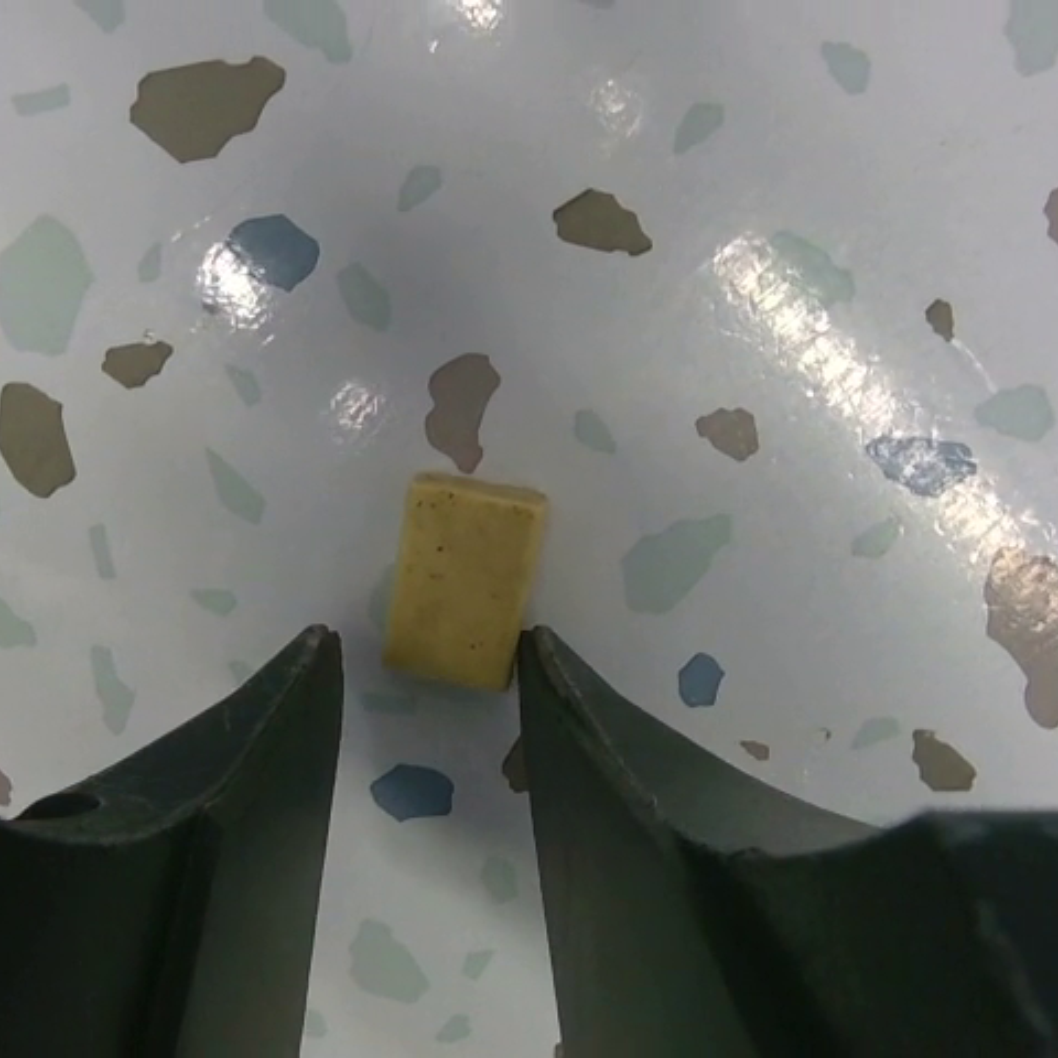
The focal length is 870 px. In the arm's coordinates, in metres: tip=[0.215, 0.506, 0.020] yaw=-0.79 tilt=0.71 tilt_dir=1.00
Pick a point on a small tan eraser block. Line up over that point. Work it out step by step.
Small tan eraser block: pixel (472, 534)
Going straight down, the gripper lands at: (425, 646)
Gap right in the picture ≈ 0.008 m
Gap up in the picture ≈ 0.020 m
Picture right, in the arm's axes = (cos(yaw), sin(yaw)) = (cos(-0.79), sin(-0.79)) = (0.704, -0.710)
Picture up, in the arm's axes = (-sin(yaw), cos(yaw)) = (0.710, 0.704)
Move = gap right × picture right + gap up × picture up = 0.008 × (0.704, -0.710) + 0.020 × (0.710, 0.704) = (0.020, 0.008) m
Target = tip + move = (0.215, 0.506) + (0.020, 0.008) = (0.235, 0.514) m
Length of the move = √(0.020² + 0.008²) = 0.022 m
Lined up before the move (within 0.02 m)? 0.022 ≥ 0.02, so no
